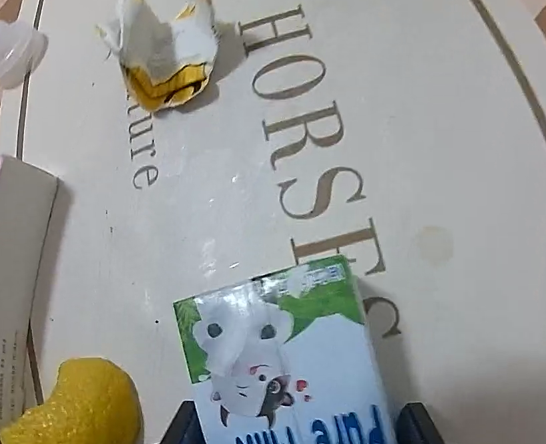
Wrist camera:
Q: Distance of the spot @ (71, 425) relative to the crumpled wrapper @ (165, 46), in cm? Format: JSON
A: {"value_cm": 15.2}
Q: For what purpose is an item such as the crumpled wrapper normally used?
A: It is normally used to enclose and protect a product.
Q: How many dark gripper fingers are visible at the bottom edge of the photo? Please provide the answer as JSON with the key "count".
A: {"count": 2}
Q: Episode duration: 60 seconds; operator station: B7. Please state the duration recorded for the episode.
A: The recorded episode duration is 60 seconds.
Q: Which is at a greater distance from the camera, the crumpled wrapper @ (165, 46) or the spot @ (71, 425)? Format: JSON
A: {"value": "crumpled wrapper"}
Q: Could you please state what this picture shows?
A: The picture shows a green-and-white box with cartoon animals on a pale surface printed with large lettering, with a bumpy yellow object and other small items nearby.
